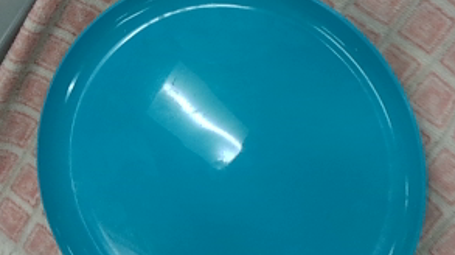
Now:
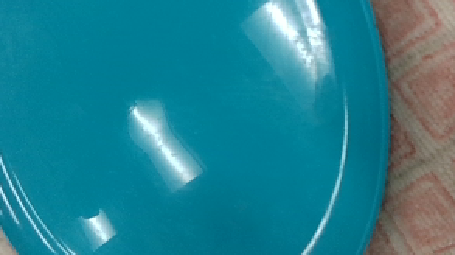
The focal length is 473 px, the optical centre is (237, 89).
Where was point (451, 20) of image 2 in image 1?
[424, 61]
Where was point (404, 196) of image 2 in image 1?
[431, 166]
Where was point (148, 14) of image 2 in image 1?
[225, 105]
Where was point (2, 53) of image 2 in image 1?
[91, 169]
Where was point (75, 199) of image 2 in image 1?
out of view
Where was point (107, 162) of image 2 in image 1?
[211, 221]
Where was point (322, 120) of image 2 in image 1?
[370, 137]
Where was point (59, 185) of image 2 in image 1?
out of view
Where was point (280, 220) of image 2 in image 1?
[360, 210]
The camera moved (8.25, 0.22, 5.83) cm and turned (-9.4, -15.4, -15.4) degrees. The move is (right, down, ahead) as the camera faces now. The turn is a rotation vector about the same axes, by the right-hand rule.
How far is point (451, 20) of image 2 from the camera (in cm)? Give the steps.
Match in image 1: (424, 61)
Lens distortion: small
Without the rotation = (424, 61) rotated by (9.4, 15.4, 15.4) degrees = (609, 51)
Parallax in x = 609 - 451 = 158 px
Pixels from centre = 609 - 237 = 372 px
Depth = (focal length * move right - pixels from centre * move ahead) / parallax = (473 * 8.25 - 372 * 5.83) / 158 = (3902.25 - 2168.76) / 158 = 1733.49 / 158 = 11.0 cm
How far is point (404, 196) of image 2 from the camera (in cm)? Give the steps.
Match in image 1: (431, 166)
Lens distortion: small
Without the rotation = (431, 166) rotated by (9.4, 15.4, 15.4) degrees = (571, 168)
Parallax in x = 571 - 404 = 167 px
Pixels from centre = 571 - 237 = 334 px
Depth = (focal length * move right - pixels from centre * move ahead) / parallax = (473 * 8.25 - 334 * 5.83) / 167 = (3902.25 - 1947.22) / 167 = 1955.03 / 167 = 11.7 cm
